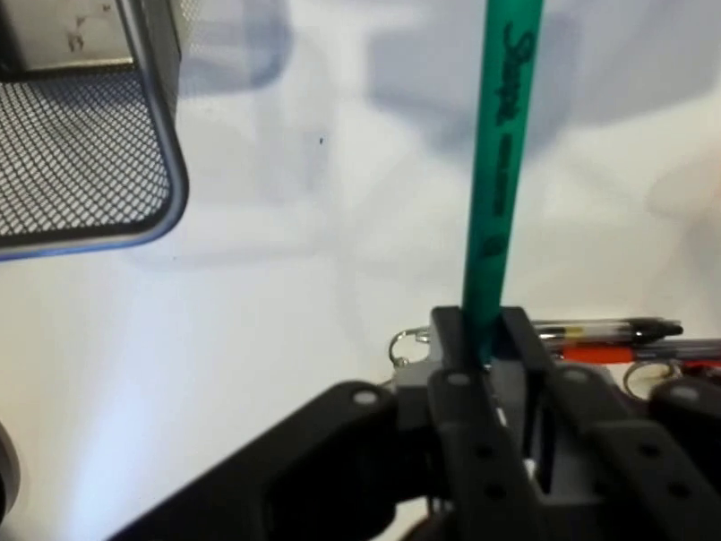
How far is pixel 259,118 from where the picture was taken?
(A) 40 cm (B) 89 cm (C) 60 cm (D) 27 cm
Answer: (D)
how far is it pixel 259,118 to the bench located at 265,340
(A) 11 cm (B) 17 cm (C) 26 cm (D) 8 cm
Answer: (A)
Which is nearer in depth, the bench located at 265,340 or pixel 693,83?
(A) the bench located at 265,340 (B) pixel 693,83
Answer: (B)
Guess how far pixel 57,24 is from the lens.
(A) 51 cm (B) 24 cm
Answer: (B)
Out of pixel 197,322 and pixel 574,476, which one is the farther away?
(A) pixel 197,322 (B) pixel 574,476
Answer: (A)
distance camera pixel 399,295
(A) 32 cm (B) 18 cm
Answer: (A)
